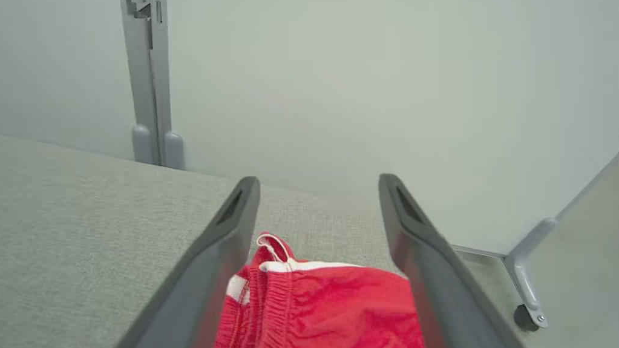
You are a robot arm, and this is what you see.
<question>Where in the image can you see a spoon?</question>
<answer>Not visible</answer>
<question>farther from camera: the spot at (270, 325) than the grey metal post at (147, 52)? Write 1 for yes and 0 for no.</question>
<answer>0</answer>
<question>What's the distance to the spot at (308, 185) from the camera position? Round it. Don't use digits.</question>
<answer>Twenty-nine inches</answer>
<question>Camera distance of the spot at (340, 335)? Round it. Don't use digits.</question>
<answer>Nine inches</answer>
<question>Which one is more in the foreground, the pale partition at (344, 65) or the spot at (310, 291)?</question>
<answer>The spot at (310, 291)</answer>
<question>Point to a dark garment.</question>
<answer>No dark garment in view</answer>
